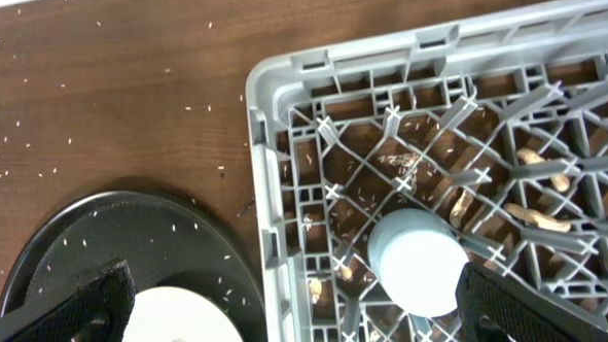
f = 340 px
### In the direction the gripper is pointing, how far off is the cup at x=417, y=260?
9.8 centimeters

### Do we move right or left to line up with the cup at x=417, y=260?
Right

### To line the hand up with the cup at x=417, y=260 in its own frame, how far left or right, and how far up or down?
8.2 centimeters right and 8.1 centimeters down

